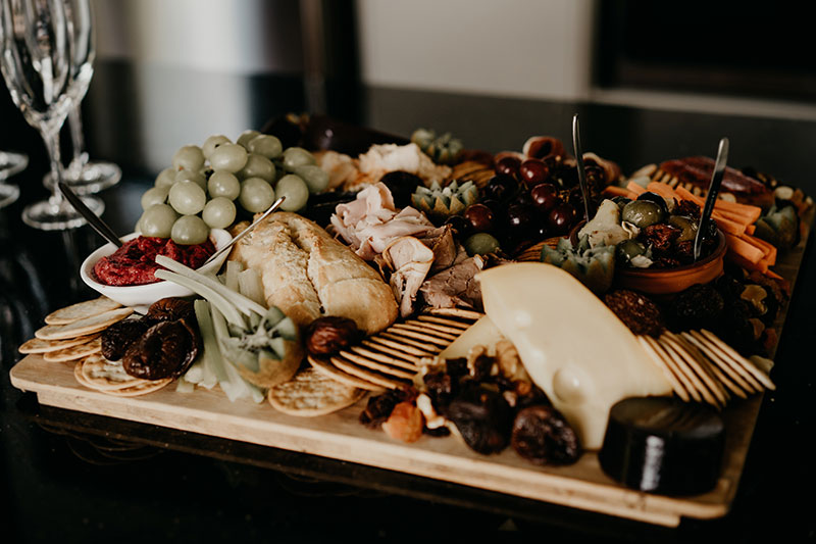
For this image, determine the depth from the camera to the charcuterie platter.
Approx. 908 millimetres
